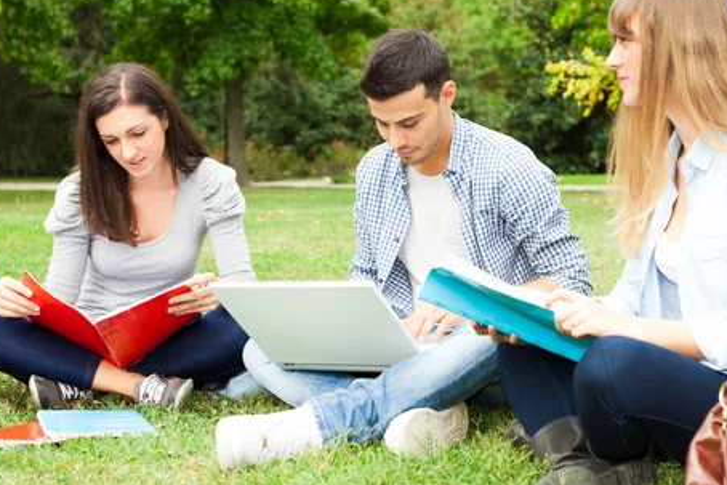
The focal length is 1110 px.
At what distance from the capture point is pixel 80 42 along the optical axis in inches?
989

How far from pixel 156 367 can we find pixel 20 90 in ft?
81.3

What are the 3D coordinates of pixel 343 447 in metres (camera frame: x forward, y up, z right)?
(3.09, -0.57, -0.06)

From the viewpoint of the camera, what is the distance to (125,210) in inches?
154

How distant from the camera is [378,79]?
131 inches

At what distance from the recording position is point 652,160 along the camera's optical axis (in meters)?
2.68

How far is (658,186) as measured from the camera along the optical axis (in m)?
2.71

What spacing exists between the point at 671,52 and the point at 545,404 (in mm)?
971

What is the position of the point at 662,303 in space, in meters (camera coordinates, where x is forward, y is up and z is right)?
(2.74, -0.15, 0.75)

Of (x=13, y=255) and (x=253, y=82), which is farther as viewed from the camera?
(x=253, y=82)

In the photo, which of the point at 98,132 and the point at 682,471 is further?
the point at 98,132

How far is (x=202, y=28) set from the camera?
20631mm

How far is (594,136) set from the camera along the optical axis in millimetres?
26405

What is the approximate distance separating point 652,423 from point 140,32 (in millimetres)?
18965

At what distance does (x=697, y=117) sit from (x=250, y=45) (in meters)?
18.0

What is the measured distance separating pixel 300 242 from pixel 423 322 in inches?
244

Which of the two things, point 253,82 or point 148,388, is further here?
point 253,82

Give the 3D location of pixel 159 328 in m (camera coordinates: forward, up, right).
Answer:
(3.76, -0.29, -0.69)

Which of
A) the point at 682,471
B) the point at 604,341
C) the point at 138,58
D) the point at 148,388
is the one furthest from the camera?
the point at 138,58

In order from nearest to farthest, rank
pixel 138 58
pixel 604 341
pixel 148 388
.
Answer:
pixel 604 341 < pixel 148 388 < pixel 138 58

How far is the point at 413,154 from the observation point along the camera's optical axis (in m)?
3.44

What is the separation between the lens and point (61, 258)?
3.93 metres

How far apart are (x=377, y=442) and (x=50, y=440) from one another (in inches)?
37.1
